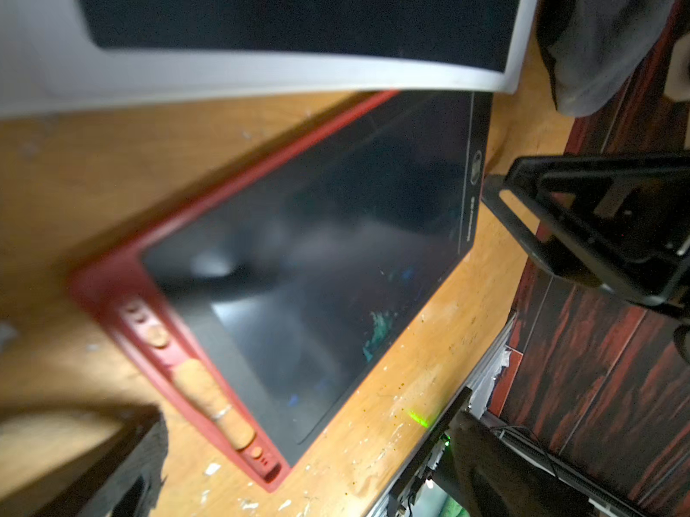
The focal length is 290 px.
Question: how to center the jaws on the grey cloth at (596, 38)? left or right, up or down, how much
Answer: Adjust 21.5 cm to the right and 12.9 cm up.

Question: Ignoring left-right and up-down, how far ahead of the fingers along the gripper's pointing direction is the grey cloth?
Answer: Roughly 19.7 cm.

